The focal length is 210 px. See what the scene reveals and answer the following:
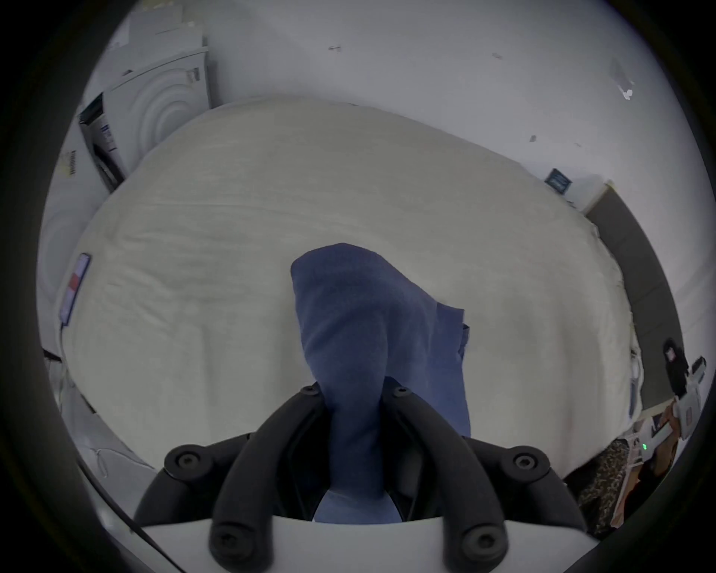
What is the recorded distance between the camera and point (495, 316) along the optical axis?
28.1 centimetres

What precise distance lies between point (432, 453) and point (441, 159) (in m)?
0.644

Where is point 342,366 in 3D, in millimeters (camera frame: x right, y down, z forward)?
(-8, 37, 94)

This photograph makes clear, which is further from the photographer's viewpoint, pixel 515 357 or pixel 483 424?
pixel 515 357

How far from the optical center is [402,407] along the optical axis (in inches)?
3.02

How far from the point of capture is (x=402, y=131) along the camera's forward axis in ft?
1.855

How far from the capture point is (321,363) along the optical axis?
9.8cm

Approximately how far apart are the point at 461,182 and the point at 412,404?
53.5 centimetres

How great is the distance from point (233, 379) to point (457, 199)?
0.502m

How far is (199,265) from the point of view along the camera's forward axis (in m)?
0.242

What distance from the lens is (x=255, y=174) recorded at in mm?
341

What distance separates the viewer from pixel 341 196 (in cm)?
33.9

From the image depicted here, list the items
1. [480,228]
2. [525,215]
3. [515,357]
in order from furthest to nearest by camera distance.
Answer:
[525,215] → [480,228] → [515,357]

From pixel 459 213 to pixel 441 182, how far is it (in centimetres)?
10.0

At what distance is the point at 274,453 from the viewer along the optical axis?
1.89 inches

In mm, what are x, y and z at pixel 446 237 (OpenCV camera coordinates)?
(152, -86, 337)

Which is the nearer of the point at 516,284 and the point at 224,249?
the point at 224,249

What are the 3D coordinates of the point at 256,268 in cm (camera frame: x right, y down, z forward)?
(-13.4, -2.5, 25.5)

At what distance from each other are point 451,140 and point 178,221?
0.893 m

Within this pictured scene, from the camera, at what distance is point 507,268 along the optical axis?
1.093 ft

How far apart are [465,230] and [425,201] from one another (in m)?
0.094

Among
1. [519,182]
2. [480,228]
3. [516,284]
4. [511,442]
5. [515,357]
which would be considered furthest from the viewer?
[519,182]

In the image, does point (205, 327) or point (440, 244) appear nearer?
point (205, 327)
